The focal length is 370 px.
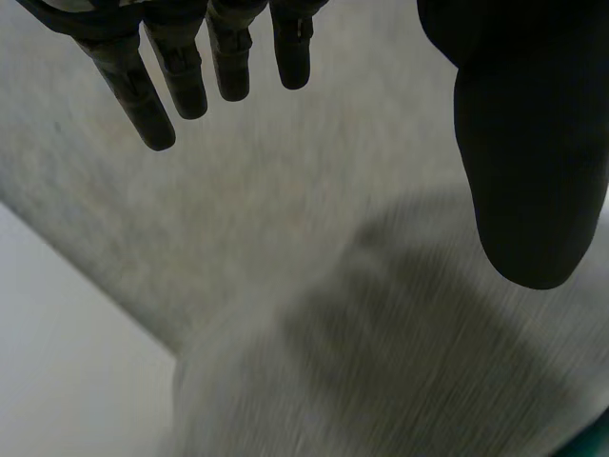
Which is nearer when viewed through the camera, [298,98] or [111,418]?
[111,418]

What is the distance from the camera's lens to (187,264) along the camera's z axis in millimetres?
536

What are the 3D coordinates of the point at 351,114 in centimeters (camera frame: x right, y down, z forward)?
(6.6, -16.7, 53.1)

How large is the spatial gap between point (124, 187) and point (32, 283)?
0.527 feet

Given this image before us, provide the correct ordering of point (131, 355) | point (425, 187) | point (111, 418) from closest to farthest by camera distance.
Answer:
1. point (111, 418)
2. point (131, 355)
3. point (425, 187)

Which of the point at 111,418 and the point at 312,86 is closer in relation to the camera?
the point at 111,418

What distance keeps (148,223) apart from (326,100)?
303 millimetres

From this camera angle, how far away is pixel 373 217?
0.56 metres

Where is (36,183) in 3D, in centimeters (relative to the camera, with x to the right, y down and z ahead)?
(-36.2, -6.5, 49.9)

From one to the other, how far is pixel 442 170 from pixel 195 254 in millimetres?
383

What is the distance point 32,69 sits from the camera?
478mm

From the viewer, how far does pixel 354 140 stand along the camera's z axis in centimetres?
53.6

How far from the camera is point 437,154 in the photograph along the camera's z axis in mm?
553

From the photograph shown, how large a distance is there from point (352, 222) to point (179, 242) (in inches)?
9.90

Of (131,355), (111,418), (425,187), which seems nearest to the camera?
(111,418)

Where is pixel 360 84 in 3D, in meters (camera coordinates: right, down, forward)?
(0.077, -0.208, 0.526)

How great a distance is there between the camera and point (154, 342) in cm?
52.7

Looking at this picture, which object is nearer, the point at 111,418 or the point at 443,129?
the point at 111,418

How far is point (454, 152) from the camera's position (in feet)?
1.83

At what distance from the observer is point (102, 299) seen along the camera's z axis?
50.5 centimetres

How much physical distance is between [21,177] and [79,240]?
11.0 centimetres

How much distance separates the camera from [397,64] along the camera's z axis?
0.53 meters

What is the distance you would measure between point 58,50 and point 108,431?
463 millimetres
